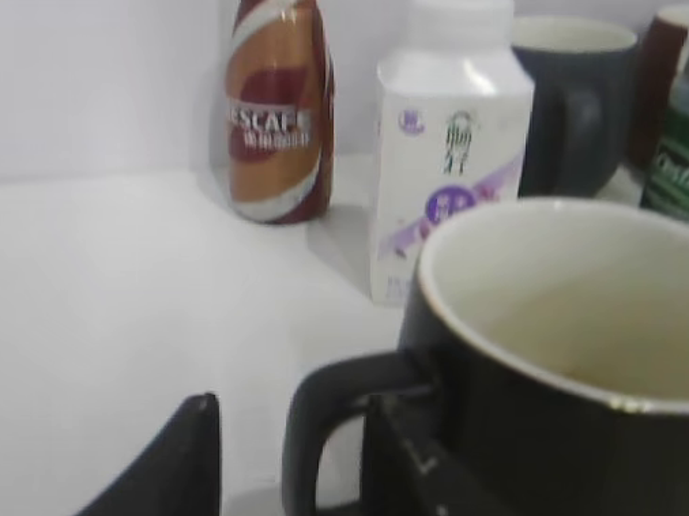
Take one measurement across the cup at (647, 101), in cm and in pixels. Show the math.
Actual size ≈ 9.7 cm
Endpoints: (629, 164), (676, 6)
Size in the image = sqrt((676 - 629)^2 + (164 - 6)^2) = 165 px
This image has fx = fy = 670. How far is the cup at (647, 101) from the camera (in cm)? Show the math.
Distance from the camera = focal length * actual size / size in the image = 670 * 9.7 / 165 = 39.4 cm
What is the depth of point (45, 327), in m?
0.28
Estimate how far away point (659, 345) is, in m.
0.17
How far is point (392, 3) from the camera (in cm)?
39.9
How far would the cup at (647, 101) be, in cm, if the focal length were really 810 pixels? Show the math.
Distance from the camera = focal length * actual size / size in the image = 810 * 9.7 / 165 = 47.6 cm
